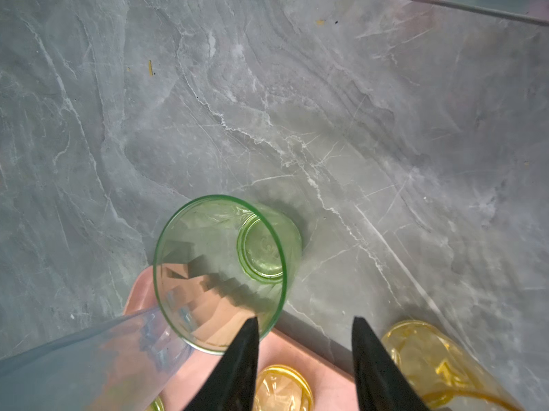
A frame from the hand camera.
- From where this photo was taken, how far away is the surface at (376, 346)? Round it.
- roughly 3 in
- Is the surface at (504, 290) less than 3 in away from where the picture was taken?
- no
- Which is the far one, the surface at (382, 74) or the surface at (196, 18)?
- the surface at (196, 18)
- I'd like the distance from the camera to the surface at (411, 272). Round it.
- roughly 7 in
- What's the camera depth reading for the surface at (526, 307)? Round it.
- roughly 6 in
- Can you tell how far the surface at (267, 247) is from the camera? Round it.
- roughly 9 in
